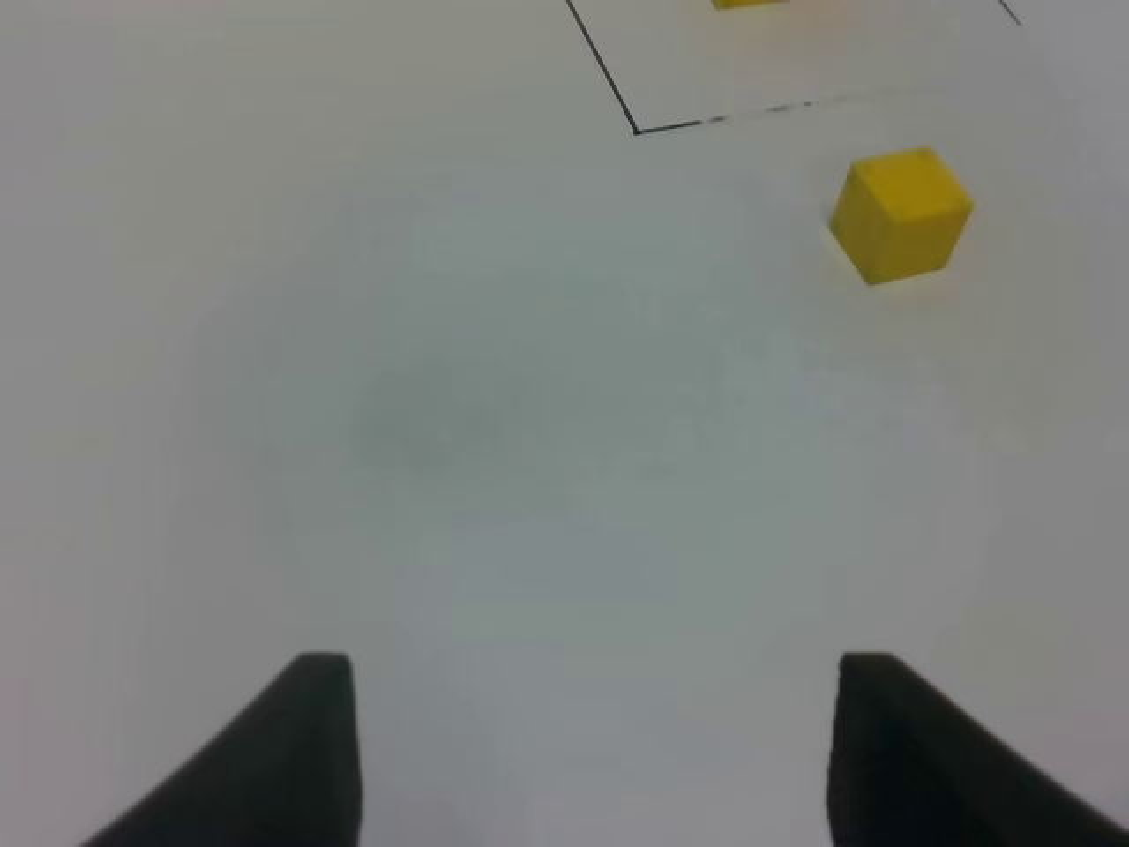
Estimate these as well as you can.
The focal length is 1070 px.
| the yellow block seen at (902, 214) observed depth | 0.450 m |
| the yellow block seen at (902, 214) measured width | 0.060 m |
